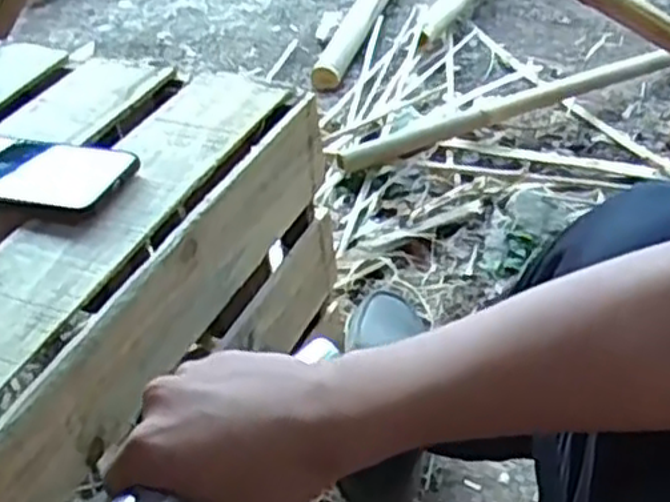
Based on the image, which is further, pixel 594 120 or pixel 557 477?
pixel 594 120

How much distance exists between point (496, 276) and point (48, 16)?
142.8cm

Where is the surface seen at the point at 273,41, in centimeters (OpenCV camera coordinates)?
(-12.4, -42.7, 174.2)

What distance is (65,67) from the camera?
832 mm

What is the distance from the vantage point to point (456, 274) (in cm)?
107.6

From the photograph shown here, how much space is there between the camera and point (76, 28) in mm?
1957

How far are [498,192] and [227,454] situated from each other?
0.875 metres

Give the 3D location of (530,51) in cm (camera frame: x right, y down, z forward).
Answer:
(36.8, -37.5, 157.7)

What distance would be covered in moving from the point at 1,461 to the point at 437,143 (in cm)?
91.8

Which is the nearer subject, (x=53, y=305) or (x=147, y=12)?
(x=53, y=305)

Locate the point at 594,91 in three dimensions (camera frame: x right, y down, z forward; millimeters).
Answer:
(432, -266, 1390)

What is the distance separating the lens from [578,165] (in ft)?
4.022

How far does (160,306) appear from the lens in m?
0.605

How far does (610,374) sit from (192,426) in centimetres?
18.9

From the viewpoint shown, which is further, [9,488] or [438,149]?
[438,149]

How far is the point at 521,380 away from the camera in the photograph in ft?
1.231

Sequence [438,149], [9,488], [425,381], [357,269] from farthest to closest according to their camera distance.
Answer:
[438,149] > [357,269] > [9,488] > [425,381]

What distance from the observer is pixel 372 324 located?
0.917 meters

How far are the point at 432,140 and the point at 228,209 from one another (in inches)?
27.89

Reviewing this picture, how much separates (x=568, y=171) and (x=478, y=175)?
5.10 inches

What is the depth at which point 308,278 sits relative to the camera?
2.666 feet

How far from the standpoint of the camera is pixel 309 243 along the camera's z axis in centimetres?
80.4

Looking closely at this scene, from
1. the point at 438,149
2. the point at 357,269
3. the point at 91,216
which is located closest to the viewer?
the point at 91,216
